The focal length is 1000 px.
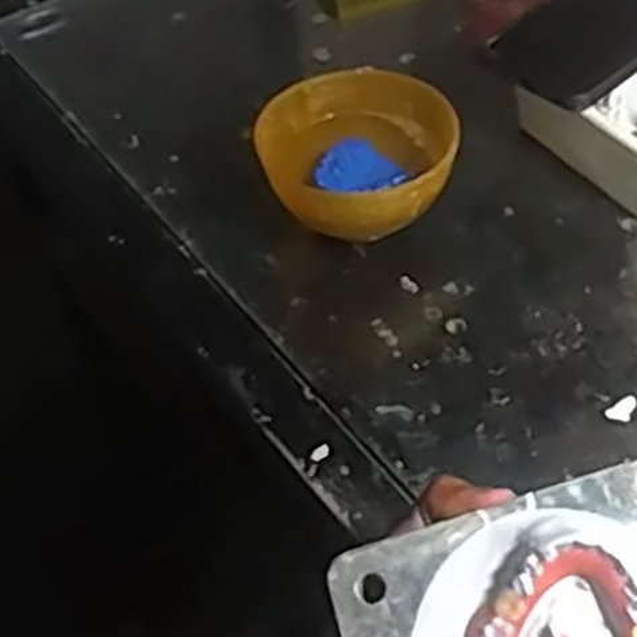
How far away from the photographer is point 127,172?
621 mm

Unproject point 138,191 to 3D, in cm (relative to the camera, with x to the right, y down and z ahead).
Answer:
(-10.9, -7.7, 60.6)

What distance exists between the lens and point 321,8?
0.732 m

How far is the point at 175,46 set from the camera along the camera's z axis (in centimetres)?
69.7

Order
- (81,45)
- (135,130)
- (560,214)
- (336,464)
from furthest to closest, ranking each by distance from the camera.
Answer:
(81,45) > (135,130) > (560,214) > (336,464)

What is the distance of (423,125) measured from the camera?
579 millimetres

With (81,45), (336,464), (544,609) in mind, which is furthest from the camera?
(81,45)

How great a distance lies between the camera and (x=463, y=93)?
0.681 metres

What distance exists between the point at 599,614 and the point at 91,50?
53.0 centimetres

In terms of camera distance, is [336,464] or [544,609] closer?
[544,609]

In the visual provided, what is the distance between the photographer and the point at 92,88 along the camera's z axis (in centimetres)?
67.5

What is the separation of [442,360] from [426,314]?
0.106 ft

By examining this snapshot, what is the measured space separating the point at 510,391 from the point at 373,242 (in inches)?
4.91

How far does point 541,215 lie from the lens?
0.579m

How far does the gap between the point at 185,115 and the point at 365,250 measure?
16.9 centimetres

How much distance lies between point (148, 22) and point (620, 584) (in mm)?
541

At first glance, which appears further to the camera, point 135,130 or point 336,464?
point 135,130

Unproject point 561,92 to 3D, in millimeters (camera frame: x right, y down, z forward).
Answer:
(132, -123, 542)

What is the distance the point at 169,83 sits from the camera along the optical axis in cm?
67.4

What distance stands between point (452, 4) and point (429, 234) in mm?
257

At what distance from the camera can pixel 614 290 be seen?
21.23 inches

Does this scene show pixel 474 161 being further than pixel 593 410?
Yes

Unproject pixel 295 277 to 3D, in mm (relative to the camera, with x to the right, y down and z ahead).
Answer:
(-13, -23, 560)
